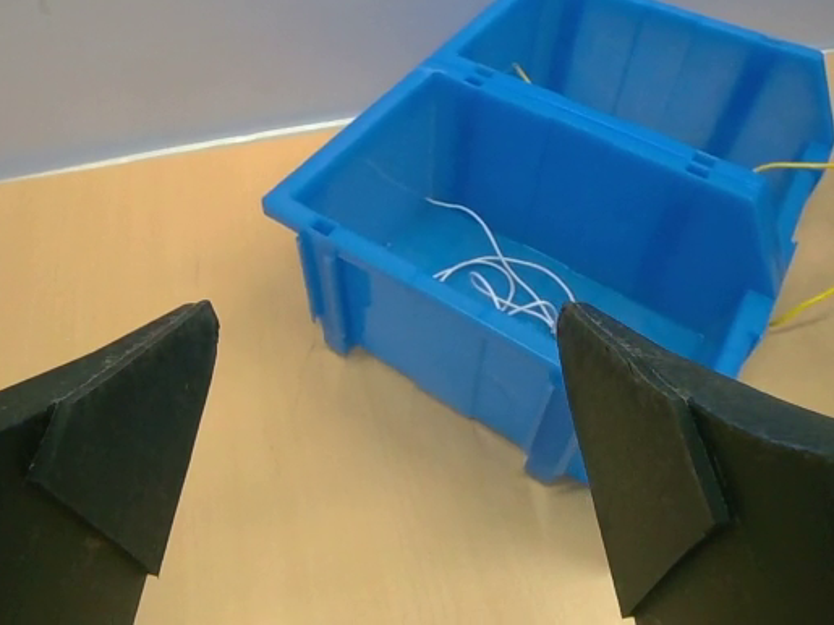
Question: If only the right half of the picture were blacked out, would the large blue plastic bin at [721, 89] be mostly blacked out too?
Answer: yes

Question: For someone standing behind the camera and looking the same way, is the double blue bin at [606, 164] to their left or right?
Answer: right

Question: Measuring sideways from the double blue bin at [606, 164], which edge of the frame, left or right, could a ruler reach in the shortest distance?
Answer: right

